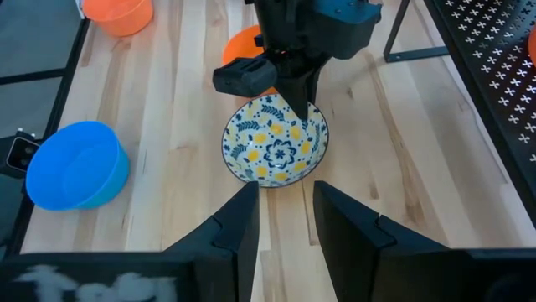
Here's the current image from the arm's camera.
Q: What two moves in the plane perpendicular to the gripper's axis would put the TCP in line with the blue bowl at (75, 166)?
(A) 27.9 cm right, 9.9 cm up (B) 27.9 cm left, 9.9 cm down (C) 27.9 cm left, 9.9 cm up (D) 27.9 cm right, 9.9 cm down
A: B
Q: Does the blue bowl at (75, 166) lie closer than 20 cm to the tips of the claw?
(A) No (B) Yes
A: A
